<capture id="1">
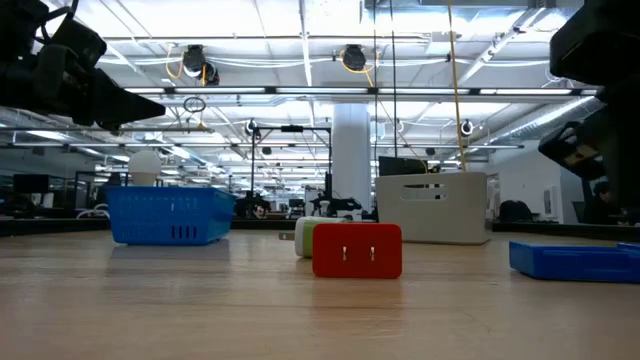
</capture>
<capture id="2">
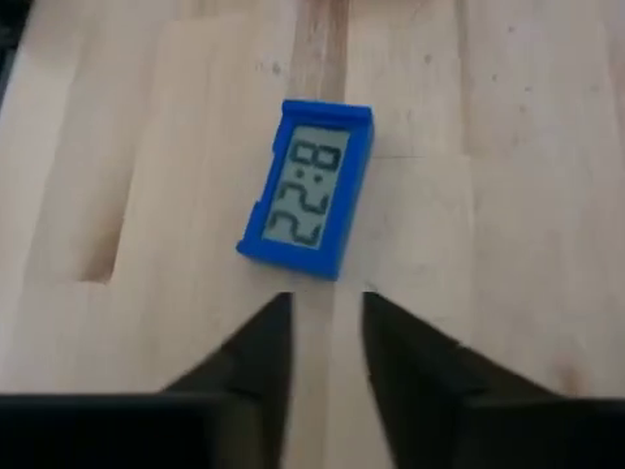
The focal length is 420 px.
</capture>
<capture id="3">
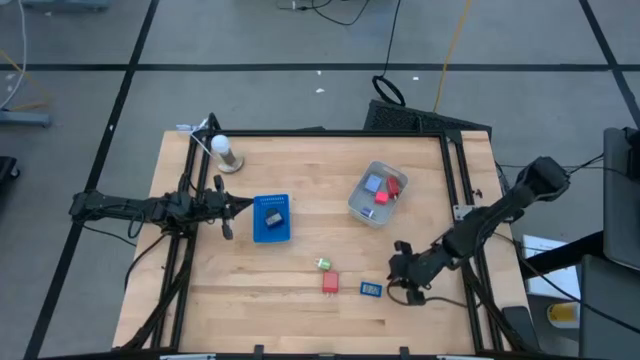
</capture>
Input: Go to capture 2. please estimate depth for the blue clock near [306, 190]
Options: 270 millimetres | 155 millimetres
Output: 155 millimetres
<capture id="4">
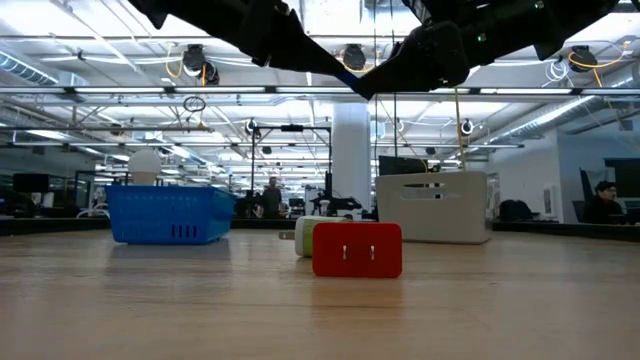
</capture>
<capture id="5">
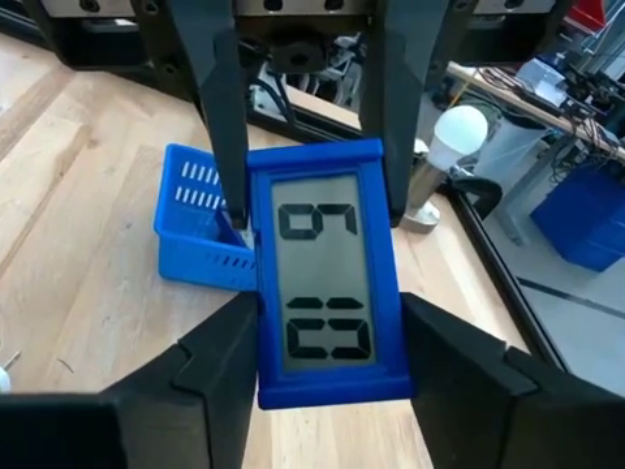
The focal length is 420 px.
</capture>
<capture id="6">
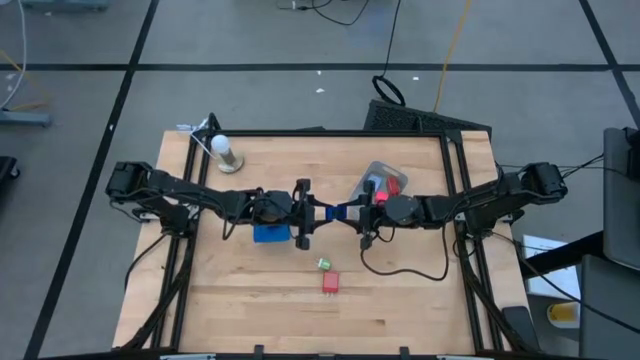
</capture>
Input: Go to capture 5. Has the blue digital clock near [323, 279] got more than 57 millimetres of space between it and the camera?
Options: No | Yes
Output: Yes
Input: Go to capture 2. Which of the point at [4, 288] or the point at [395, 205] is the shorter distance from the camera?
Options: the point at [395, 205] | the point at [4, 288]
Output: the point at [395, 205]
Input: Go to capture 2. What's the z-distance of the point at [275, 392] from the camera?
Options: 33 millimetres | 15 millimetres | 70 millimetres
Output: 70 millimetres
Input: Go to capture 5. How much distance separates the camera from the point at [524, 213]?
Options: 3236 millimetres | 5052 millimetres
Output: 3236 millimetres
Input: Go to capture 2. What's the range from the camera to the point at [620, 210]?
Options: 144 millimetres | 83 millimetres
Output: 144 millimetres
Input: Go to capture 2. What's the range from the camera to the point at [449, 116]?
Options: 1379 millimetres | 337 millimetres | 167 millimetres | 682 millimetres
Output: 167 millimetres
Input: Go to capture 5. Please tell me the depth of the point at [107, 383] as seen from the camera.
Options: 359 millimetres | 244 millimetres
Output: 244 millimetres
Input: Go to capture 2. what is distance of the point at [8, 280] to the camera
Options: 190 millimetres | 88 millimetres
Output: 190 millimetres
